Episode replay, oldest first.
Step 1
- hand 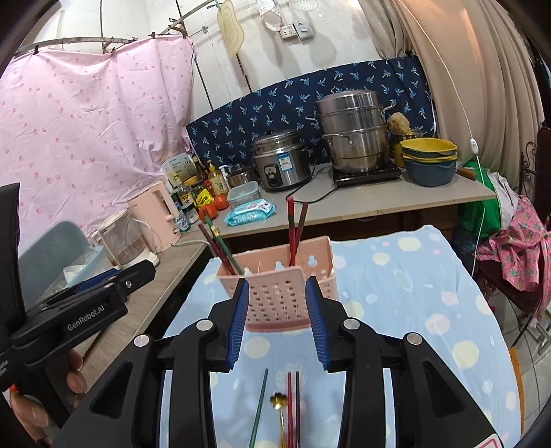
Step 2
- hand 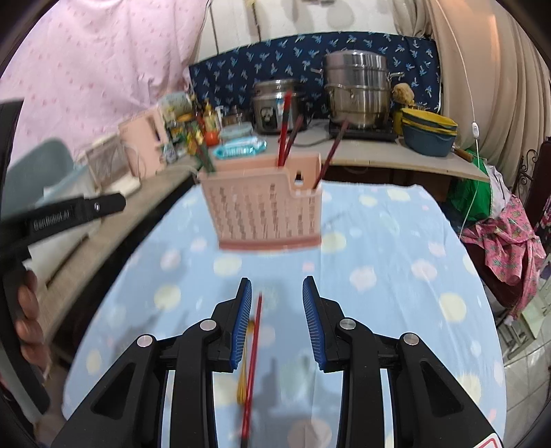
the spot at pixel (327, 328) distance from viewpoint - 7.8 cm.
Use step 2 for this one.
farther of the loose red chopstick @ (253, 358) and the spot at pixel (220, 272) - The spot at pixel (220, 272).
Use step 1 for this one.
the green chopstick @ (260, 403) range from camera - 25.2 cm.
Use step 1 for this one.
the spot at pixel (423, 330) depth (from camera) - 26.9 cm.
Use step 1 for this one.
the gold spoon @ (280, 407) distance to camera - 23.8 cm.
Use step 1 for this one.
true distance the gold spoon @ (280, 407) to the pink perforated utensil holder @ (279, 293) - 18.6 cm.
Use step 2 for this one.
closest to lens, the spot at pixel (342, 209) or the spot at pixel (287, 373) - The spot at pixel (287, 373).
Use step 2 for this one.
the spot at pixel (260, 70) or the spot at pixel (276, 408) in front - The spot at pixel (276, 408).
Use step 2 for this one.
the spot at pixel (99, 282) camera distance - 36.3 cm.
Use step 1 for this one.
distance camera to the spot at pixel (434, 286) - 33.3 cm.
